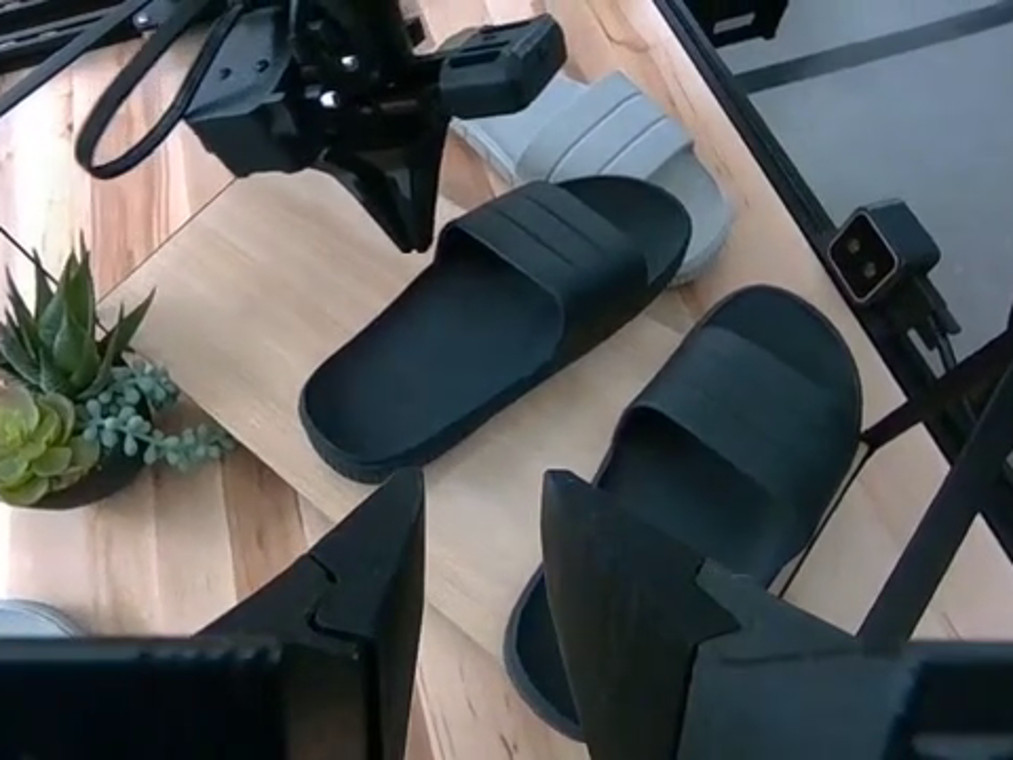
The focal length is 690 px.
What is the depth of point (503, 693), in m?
0.35
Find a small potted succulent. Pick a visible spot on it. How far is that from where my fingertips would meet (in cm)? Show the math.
Where the fingertips would meet: at (496, 505), depth ~ 11.0 cm
Small potted succulent: at (60, 435), depth ~ 36.0 cm
Forward = object depth - fingertip depth = 36.0 - 11.0 = 25.0 cm
Right of the fingertips ~ -20.8 cm
Down from the fingertips ~ 0.7 cm
Distance = sqrt(forward**2 + right**2 + down**2) = sqrt(25.0**2 + (-20.8)**2 + 0.7**2) = 32.5 cm
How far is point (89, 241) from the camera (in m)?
0.51
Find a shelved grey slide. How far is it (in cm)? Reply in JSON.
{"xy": [594, 127], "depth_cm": 43.1}
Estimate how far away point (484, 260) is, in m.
0.37
